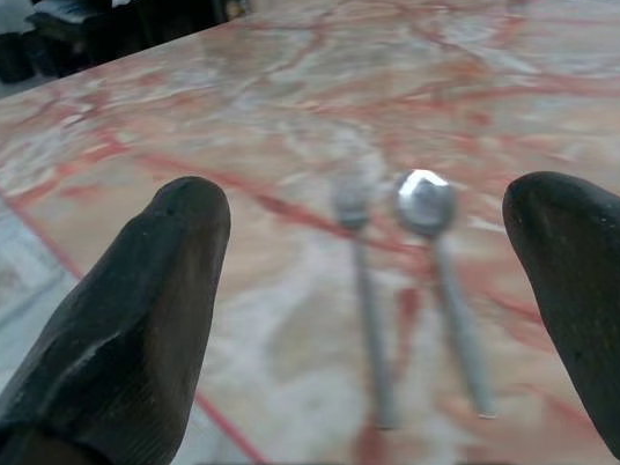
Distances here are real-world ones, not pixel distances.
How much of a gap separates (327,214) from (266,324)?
10.5 centimetres

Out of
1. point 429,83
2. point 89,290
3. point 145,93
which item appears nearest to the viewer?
point 89,290

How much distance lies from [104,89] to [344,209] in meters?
0.461

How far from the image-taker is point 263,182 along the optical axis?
0.385 m

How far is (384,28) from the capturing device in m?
0.714

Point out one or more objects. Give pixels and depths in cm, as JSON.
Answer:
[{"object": "fork", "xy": [363, 286], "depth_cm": 27.9}]

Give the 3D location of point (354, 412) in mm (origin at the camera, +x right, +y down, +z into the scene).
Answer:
(21, 83, 218)

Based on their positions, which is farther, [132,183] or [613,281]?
[132,183]

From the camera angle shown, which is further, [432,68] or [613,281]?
[432,68]

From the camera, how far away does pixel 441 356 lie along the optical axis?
235 millimetres

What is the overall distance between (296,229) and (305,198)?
0.038 metres

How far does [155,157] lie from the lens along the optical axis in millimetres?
446

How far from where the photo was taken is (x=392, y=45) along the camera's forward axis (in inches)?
24.88

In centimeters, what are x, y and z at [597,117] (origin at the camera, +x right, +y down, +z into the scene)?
(25.9, -10.4, 40.7)

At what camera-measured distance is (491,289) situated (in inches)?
10.43

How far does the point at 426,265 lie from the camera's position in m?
0.285

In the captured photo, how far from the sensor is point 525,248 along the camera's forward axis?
0.097 metres

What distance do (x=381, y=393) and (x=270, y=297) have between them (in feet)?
0.295
